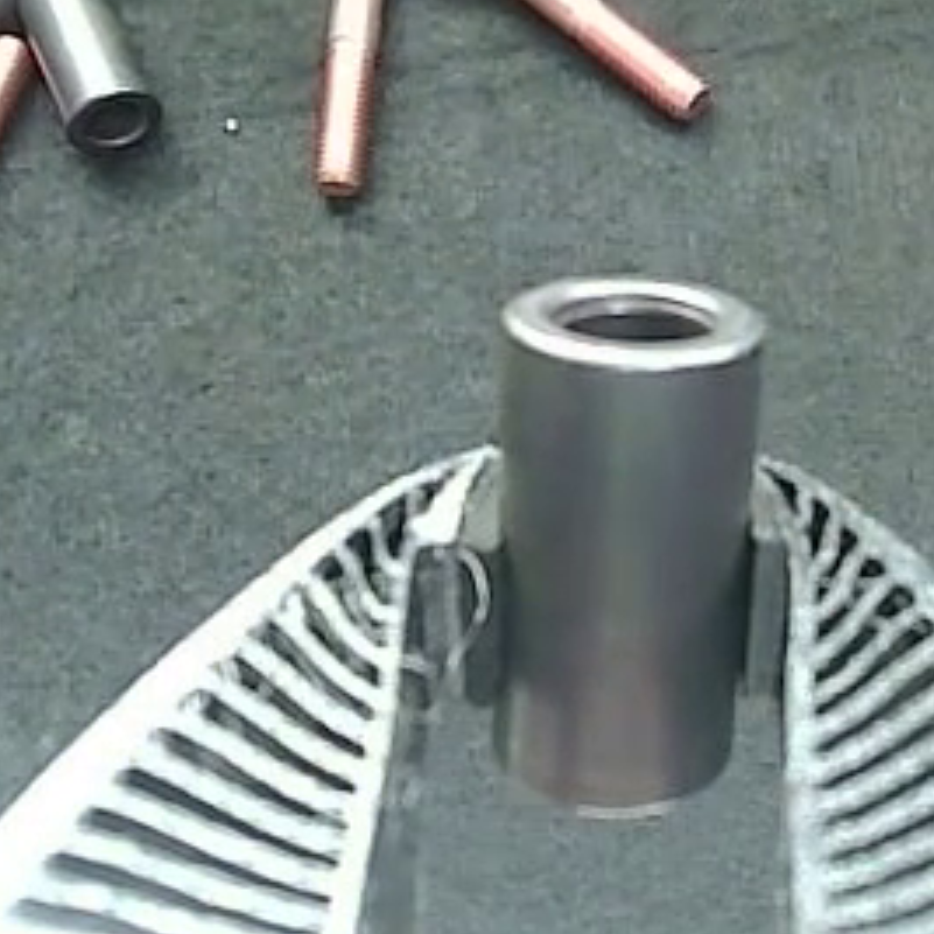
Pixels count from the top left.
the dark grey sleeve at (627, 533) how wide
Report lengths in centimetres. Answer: 1.9 cm
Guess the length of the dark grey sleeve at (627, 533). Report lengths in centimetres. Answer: 4.2 cm
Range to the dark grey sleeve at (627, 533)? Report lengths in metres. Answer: 0.117 m
